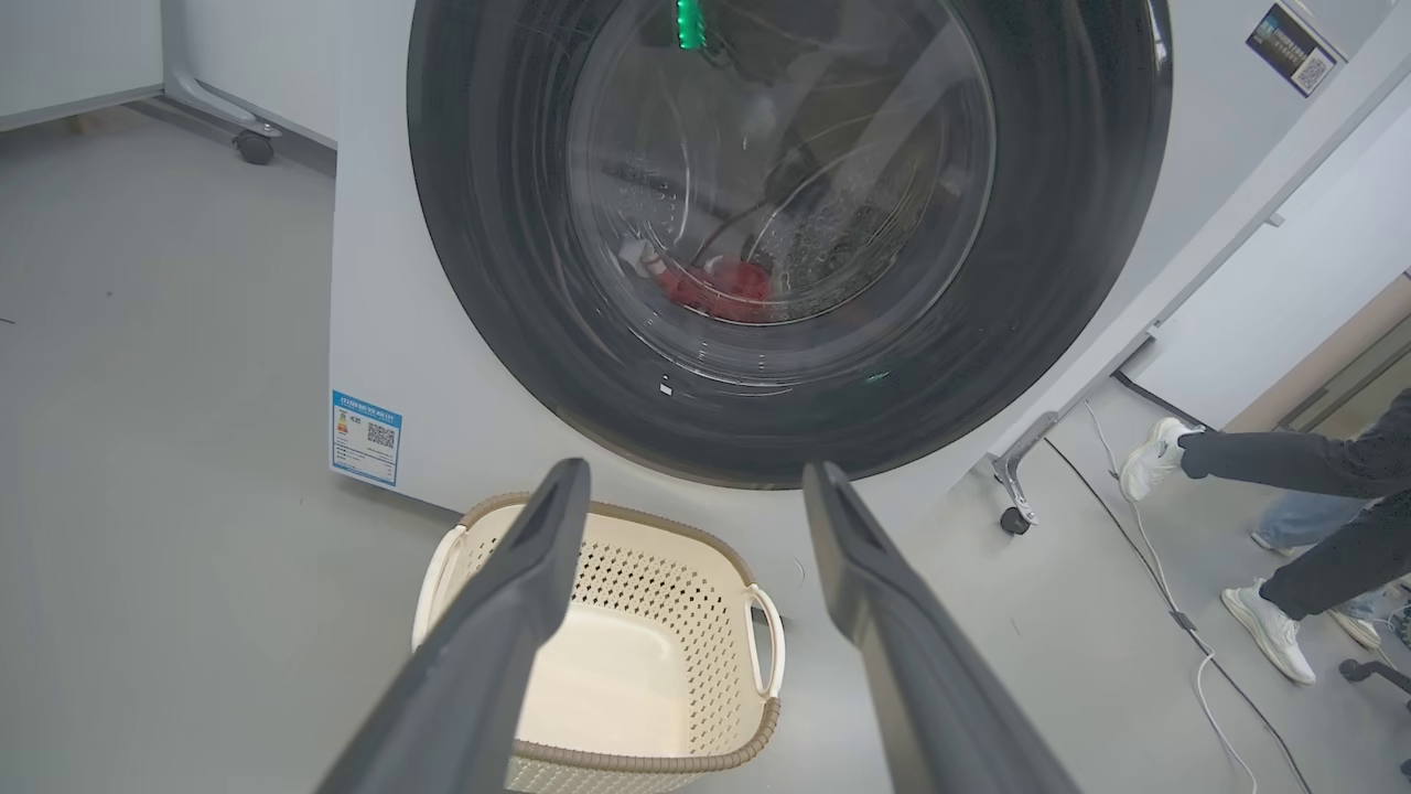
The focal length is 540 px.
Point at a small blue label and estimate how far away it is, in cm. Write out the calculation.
Location: (365, 422)
Opposite edges: (332, 435), (399, 442)
Apparent size = √((399 - 332)² + (442 - 435)²) = 67 px
Actual size ≈ 6.5 cm
Depth = focal length · actual size / apparent size = 540 · 6.5 / 67 = 52.4 cm
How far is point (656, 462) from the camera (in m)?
0.452
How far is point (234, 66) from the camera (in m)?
0.849
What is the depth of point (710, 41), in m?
0.348
